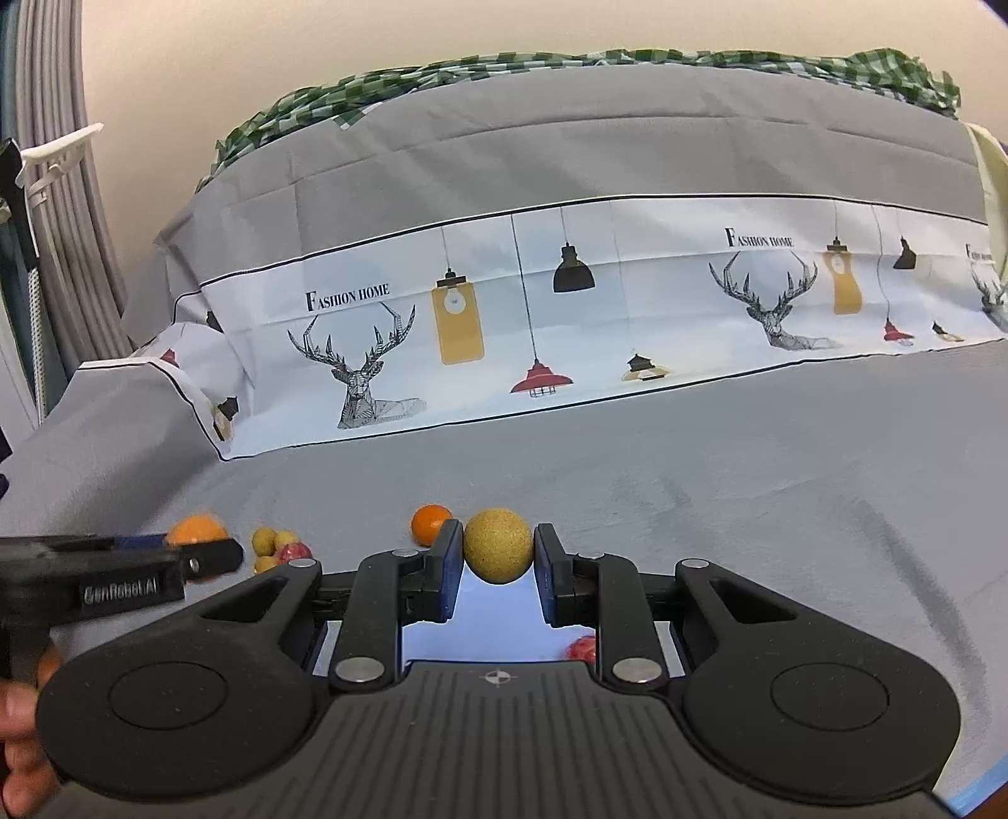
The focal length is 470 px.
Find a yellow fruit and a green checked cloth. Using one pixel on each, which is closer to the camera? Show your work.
Yellow fruit: pixel (498, 538), depth ≈ 13.1 cm
Green checked cloth: pixel (295, 114), depth ≈ 61.2 cm
Comparison: 13.1 < 61.2
Closer to the camera: yellow fruit
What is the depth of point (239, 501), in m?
0.49
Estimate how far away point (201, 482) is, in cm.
53.3
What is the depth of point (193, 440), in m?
0.53
